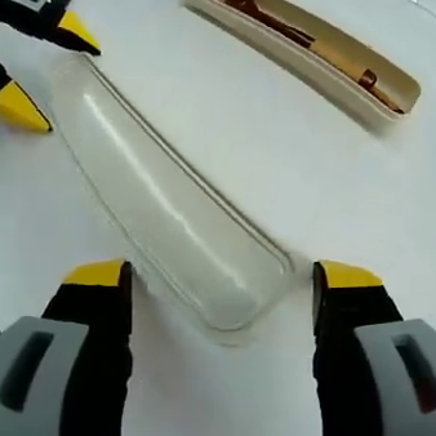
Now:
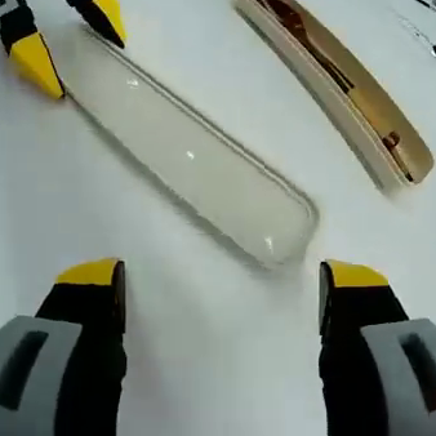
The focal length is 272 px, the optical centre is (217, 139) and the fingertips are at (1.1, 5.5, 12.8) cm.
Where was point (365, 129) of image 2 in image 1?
[337, 77]
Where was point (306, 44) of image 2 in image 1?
[257, 16]
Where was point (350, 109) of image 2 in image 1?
[314, 61]
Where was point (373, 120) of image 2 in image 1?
[343, 65]
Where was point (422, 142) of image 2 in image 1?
[403, 73]
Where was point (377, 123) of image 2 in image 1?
[348, 67]
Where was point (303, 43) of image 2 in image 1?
[254, 15]
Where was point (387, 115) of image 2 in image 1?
[359, 57]
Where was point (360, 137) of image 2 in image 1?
[333, 86]
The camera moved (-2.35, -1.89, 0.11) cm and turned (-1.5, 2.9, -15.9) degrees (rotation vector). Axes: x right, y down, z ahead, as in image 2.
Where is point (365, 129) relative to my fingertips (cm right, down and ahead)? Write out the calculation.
In image 1: (337, 77)
Lens distortion: too large to triangulate
Depth by eye: about 17.2 cm
Right of the camera: about 10.4 cm
Down from the camera: about -0.7 cm
From the fingertips = (right, down, depth) - fingertips = (10.4, -0.7, 17.2) - (1.1, 5.5, 12.8) = (9.3, -6.2, 4.4) cm
Would closing now pinch that exact spot? no
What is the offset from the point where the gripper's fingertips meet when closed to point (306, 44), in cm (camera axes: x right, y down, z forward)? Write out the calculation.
In image 1: (257, 16)
Lens distortion: significant, but it mostly cancels in the depth
Without the rotation = (257, 16) rotated by (1.5, -2.9, 15.9) degrees = (277, 22)
Shift in x = 277 - 306 = -29 px
Pixels from centre = 277 - 217 = 60 px
Depth = (focal length * move right - pixels from centre * move ahead) / shift = (272 * (-2.35) - 60 * 0.11) / (-29) = (-639.2 - 6.6) / (-29) = -645.8 / (-29) = 22.3 cm
Right of the camera: about 7.9 cm
Down from the camera: about -8.5 cm
From the fingertips = (right, down, depth) - fingertips = (7.9, -8.5, 22.3) - (1.1, 5.5, 12.8) = (6.8, -14.0, 9.5) cm
Would closing now pinch that exact spot? no
